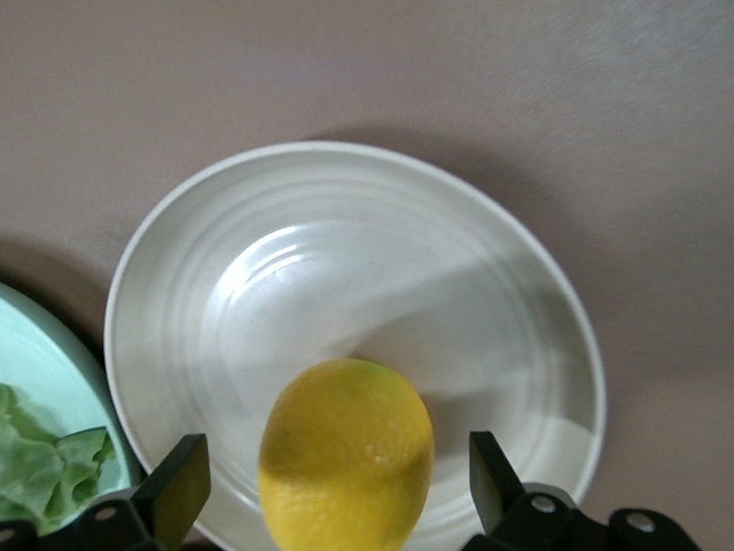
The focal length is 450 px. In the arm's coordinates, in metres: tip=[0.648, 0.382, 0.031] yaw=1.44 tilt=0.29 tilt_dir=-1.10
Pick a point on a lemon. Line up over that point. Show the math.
Lemon: pixel (345, 454)
Going straight down, the gripper lands at: (340, 439)
Gap right in the picture ≈ 0.009 m
Gap up in the picture ≈ 0.011 m (measured in the arm's xy plane; from this camera angle, the point appears below the landing spot)
Picture right, in the arm's axes = (cos(yaw), sin(yaw)) = (cos(1.44), sin(1.44)) = (0.130, 0.991)
Picture up, in the arm's axes = (-sin(yaw), cos(yaw)) = (-0.991, 0.130)
Move = gap right · picture right + gap up · picture up = 0.009 · (0.130, 0.991) + 0.011 · (-0.991, 0.130) = (-0.010, 0.010) m
Target = tip + move = (0.648, 0.382) + (-0.010, 0.010) = (0.638, 0.392) m
Distance to move = √((-0.010)² + 0.010²) = 0.014 m
Lined up before the move (within 0.02 m)? 0.014 < 0.02, so yes
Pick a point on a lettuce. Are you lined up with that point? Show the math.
Lettuce: pixel (40, 471)
Going straight down, the gripper lands at: (340, 439)
Gap right in the picture ≈ -0.169 m
Gap up in the picture ≈ -0.057 m
Picture right, in the arm's axes = (cos(yaw), sin(yaw)) = (cos(1.44), sin(1.44)) = (0.130, 0.991)
Picture up, in the arm's axes = (-sin(yaw), cos(yaw)) = (-0.991, 0.130)
Move = gap right · picture right + gap up · picture up = -0.169 · (0.130, 0.991) + (-0.057) · (-0.991, 0.130) = (0.035, -0.175) m
Target = tip + move = (0.648, 0.382) + (0.035, -0.175) = (0.683, 0.207) m
Distance to move = √(0.035² + (-0.175)²) = 0.178 m
Lined up (within 0.02 m)? 0.178 ≥ 0.02, so no
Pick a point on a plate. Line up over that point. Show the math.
Plate: pixel (343, 258)
Going straight down, the gripper lands at: (340, 439)
Gap right in the picture ≈ -0.002 m
Gap up in the picture ≈ 0.064 m
Picture right, in the arm's axes = (cos(yaw), sin(yaw)) = (cos(1.44), sin(1.44)) = (0.130, 0.991)
Picture up, in the arm's axes = (-sin(yaw), cos(yaw)) = (-0.991, 0.130)
Move = gap right · picture right + gap up · picture up = -0.002 · (0.130, 0.991) + 0.064 · (-0.991, 0.130) = (-0.064, 0.006) m
Target = tip + move = (0.648, 0.382) + (-0.064, 0.006) = (0.584, 0.388) m
Distance to move = √((-0.064)² + 0.006²) = 0.064 m
Lined up before the move (within 0.02 m)? 0.064 ≥ 0.02, so no
